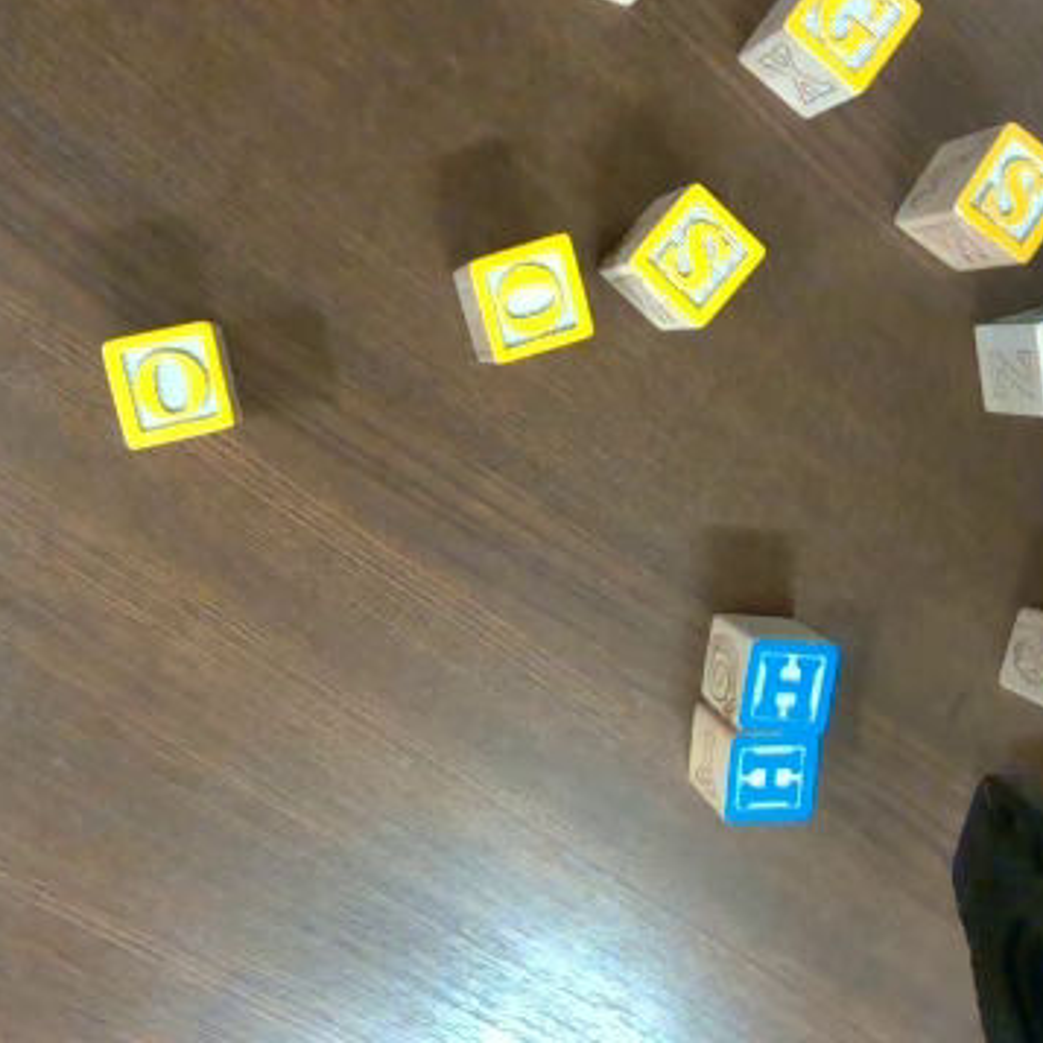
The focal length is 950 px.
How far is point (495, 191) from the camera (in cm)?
29.3
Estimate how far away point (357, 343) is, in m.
0.30
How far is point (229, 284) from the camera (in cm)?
28.8
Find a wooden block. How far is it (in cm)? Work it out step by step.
Location: (994, 191)
Edge pixels: (936, 159), (1041, 238)
Apparent size = sqrt((1041 - 936)^2 + (238 - 159)^2) = 131 px
Real size: about 4.0 cm
Distance from the camera = focal length * real size / apparent size = 950 * 4.0 / 131 = 29.0 cm
